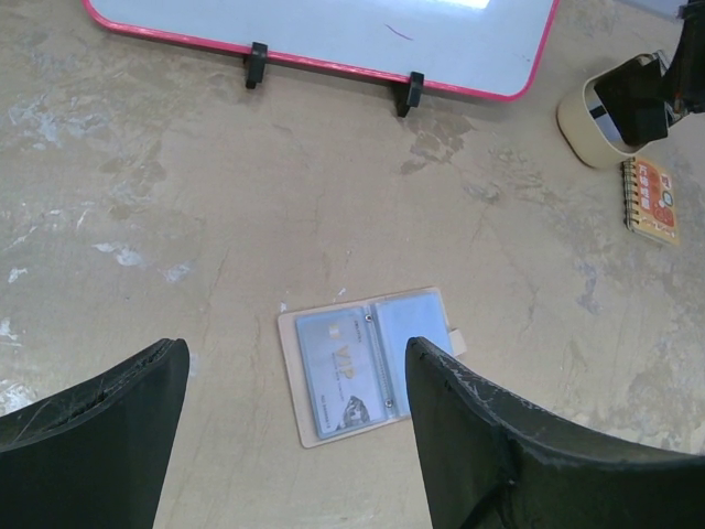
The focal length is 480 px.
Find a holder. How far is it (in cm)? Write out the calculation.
Pixel: (297, 380)
Opposite edges: (358, 301), (383, 425)
Size in the image = √((383 − 358)² + (425 − 301)²) = 126 px
Physical size ≈ 10.3 cm
Distance from the camera = focal length × physical size ÷ size in the image = 480 × 10.3 ÷ 126 = 39.2 cm
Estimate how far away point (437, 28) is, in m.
0.431
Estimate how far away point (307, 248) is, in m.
0.403
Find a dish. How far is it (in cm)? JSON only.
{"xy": [577, 126], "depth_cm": 53.6}
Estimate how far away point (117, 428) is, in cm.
9.5
